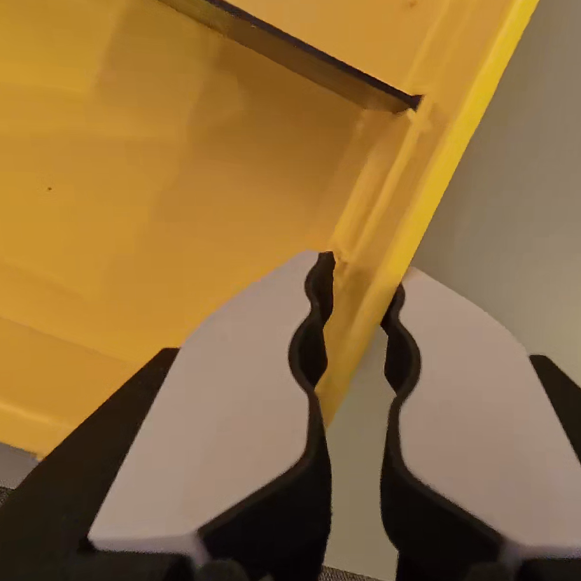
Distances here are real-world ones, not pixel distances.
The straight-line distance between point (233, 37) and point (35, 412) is 14.0 cm.
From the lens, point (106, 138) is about 20.3 cm away.
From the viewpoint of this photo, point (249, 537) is 6.7 cm away.
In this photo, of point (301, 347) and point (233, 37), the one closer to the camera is point (301, 347).
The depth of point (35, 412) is 17.1 cm.
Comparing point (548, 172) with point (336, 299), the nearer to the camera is point (336, 299).
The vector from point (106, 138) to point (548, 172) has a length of 17.4 cm.
